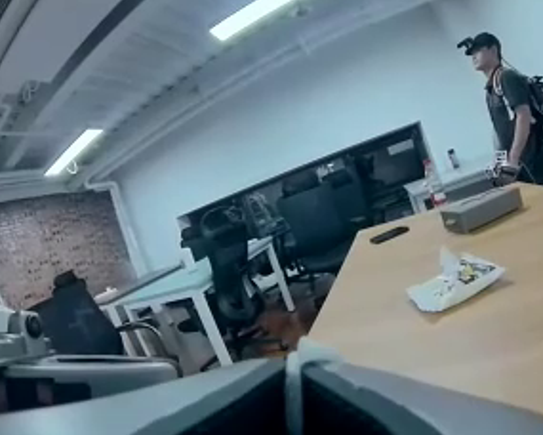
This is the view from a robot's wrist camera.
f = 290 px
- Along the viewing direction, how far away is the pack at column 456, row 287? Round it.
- 0.4 m
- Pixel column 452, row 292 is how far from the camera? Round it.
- 0.4 m
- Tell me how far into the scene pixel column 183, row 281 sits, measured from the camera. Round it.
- 2.0 m
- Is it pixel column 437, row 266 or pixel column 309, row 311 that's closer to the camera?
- pixel column 437, row 266
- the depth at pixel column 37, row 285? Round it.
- 3.3 m
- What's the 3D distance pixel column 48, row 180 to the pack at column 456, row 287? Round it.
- 5.0 m
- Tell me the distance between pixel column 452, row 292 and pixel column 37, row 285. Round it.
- 4.6 m
